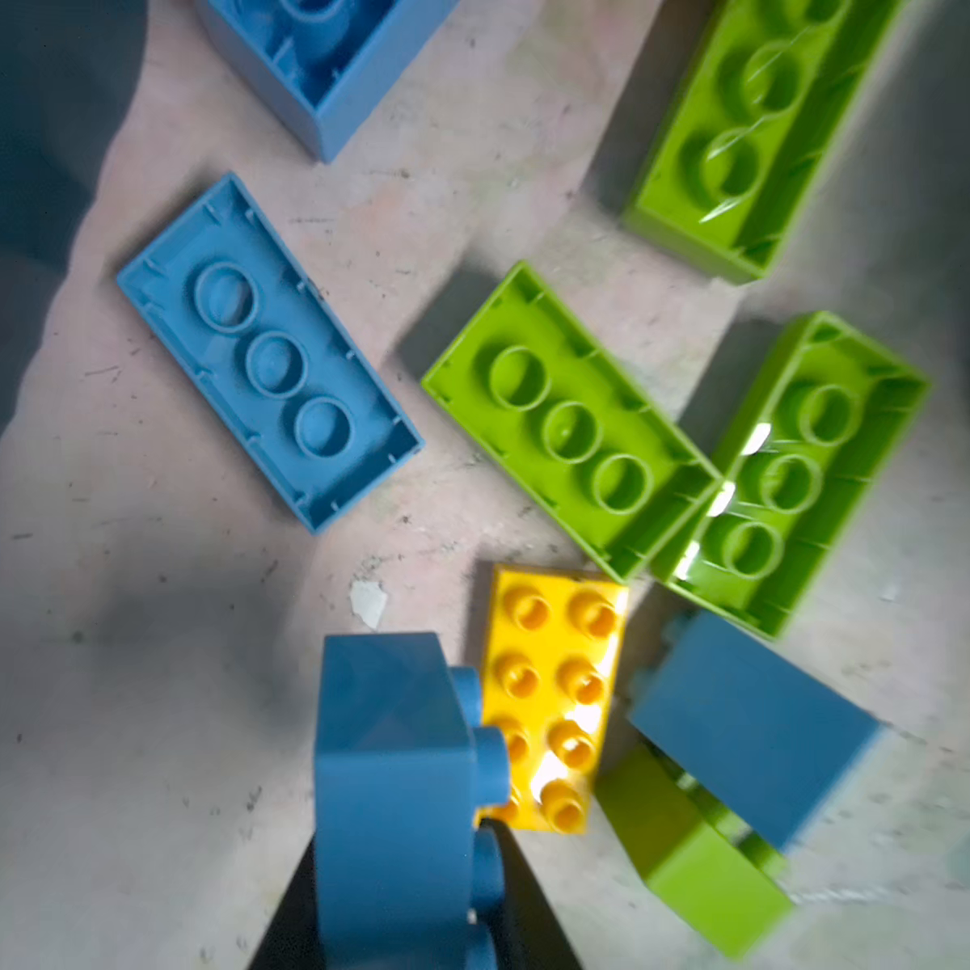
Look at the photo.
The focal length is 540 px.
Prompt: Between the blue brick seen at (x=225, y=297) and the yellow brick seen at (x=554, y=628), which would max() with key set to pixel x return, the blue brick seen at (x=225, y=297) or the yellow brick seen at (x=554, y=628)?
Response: the yellow brick

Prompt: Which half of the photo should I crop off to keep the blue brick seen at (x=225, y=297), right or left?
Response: right

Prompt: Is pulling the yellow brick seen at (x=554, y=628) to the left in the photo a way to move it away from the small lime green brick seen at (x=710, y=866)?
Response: yes

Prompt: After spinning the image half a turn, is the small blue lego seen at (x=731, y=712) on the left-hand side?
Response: yes

